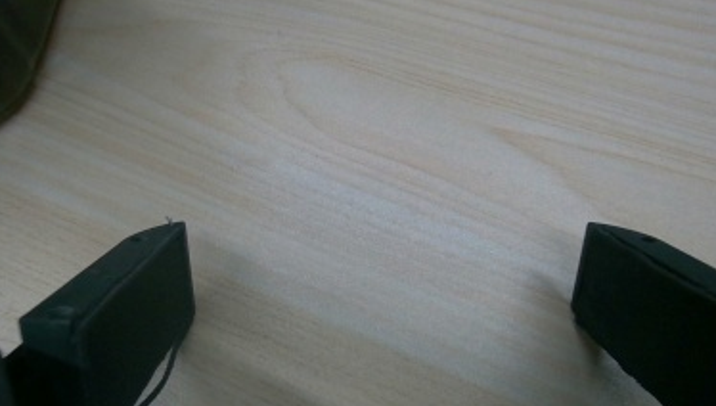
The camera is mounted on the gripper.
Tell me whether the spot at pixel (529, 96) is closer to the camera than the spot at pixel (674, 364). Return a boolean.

False

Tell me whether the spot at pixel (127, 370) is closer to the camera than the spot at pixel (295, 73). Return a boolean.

True

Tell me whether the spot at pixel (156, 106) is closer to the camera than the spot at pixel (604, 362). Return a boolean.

False

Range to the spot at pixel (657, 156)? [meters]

0.122 metres

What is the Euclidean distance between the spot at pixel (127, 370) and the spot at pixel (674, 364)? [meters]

0.085 metres

